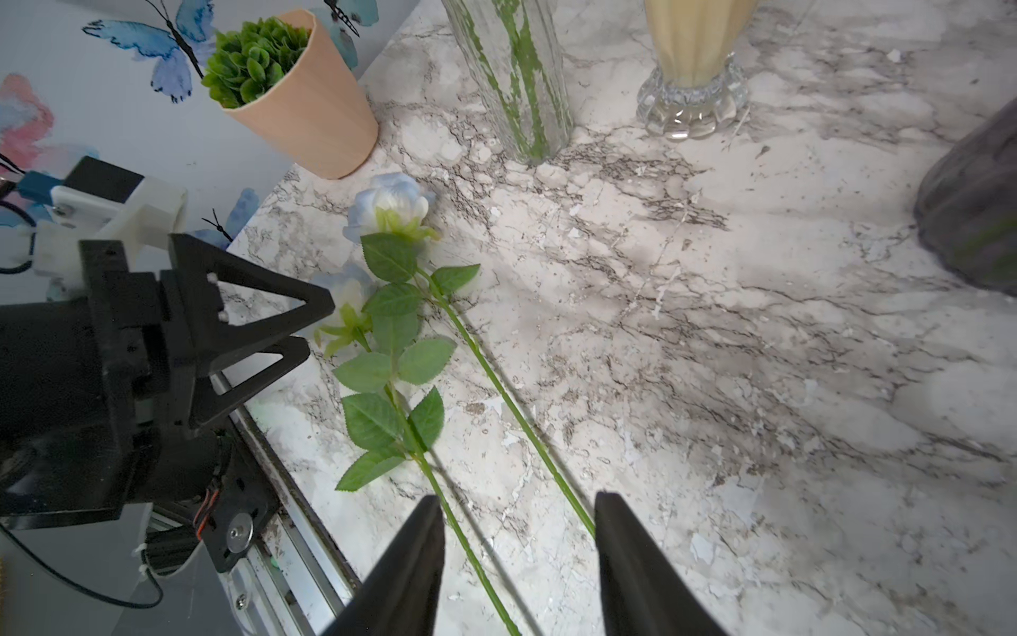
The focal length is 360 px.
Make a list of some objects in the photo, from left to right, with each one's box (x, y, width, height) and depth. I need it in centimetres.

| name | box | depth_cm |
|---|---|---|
| green artificial plant | [202, 17, 108, 92] | 36.8 |
| peach plant pot | [223, 10, 155, 169] | 37.0 |
| artificial blue white flower | [343, 173, 93, 71] | 33.4 |
| clear glass vase | [443, 0, 130, 165] | 26.2 |
| clear glass vase | [637, 0, 121, 140] | 29.5 |

